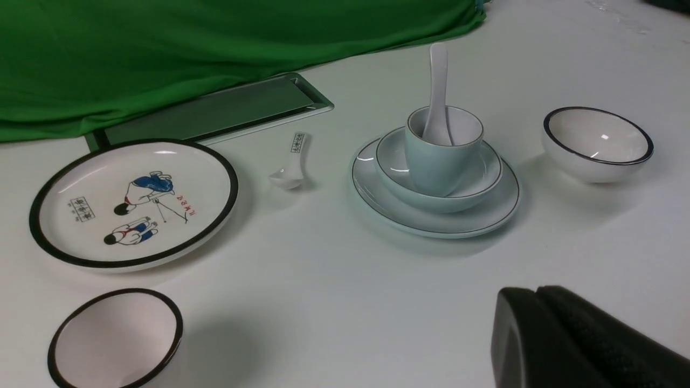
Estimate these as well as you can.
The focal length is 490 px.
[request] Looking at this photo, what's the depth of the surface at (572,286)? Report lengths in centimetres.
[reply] 44.5cm
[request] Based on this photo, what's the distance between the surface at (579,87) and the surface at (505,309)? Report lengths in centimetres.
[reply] 72.5cm
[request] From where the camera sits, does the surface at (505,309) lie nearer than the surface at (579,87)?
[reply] yes
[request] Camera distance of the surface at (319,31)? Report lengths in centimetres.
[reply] 73.2cm
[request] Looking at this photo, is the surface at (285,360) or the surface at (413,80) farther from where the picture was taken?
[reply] the surface at (413,80)
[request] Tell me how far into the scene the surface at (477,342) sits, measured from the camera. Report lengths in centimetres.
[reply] 39.7cm
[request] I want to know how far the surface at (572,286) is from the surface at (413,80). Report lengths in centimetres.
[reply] 40.0cm
